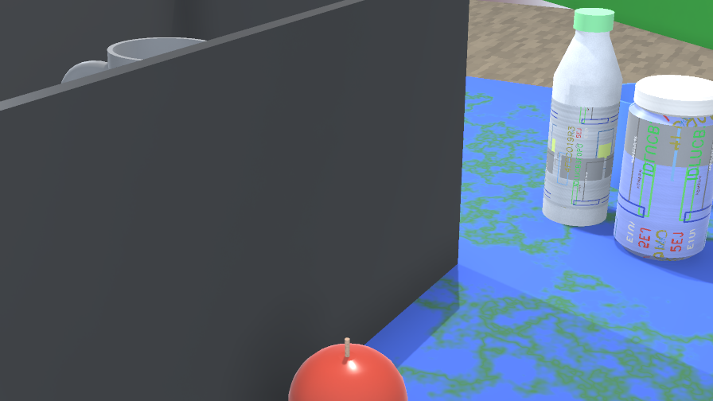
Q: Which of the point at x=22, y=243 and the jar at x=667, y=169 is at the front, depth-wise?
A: the point at x=22, y=243
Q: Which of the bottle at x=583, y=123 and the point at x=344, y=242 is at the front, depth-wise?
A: the point at x=344, y=242
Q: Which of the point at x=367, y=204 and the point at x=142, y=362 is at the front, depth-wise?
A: the point at x=142, y=362
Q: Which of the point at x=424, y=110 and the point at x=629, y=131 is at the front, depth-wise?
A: the point at x=424, y=110
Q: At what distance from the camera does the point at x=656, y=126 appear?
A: 62 centimetres
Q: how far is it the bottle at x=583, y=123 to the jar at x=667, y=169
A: 8 centimetres
